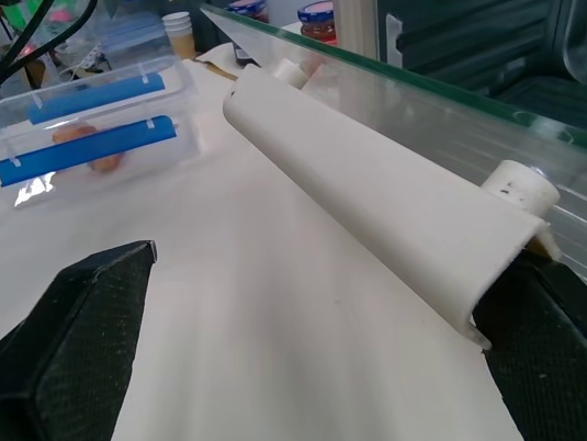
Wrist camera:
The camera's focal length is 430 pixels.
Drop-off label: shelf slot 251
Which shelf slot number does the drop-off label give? The label gives shelf slot 251.
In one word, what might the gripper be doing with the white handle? Grasping
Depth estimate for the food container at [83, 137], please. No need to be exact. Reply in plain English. The food container at [83, 137] sits about 0.35 meters away.
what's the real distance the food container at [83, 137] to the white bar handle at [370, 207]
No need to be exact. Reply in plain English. 0.33 meters
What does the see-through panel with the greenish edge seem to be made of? Clear glass
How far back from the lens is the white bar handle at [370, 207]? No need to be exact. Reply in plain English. Depth: 0.09 meters.
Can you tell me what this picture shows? A gripper with dark, textured fingers is at a long white handle attached to a clear panel, above a white surface with clear plastic containers and jars in the background.
